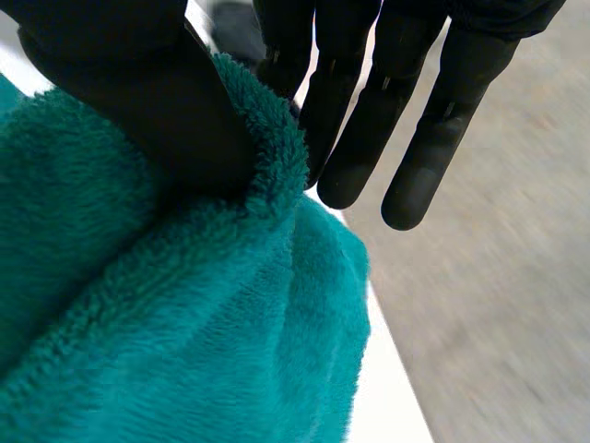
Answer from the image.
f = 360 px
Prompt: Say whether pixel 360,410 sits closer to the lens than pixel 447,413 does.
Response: Yep

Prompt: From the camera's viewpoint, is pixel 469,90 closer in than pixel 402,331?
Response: Yep

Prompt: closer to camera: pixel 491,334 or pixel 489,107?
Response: Pixel 491,334

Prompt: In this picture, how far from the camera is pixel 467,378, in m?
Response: About 0.579 m

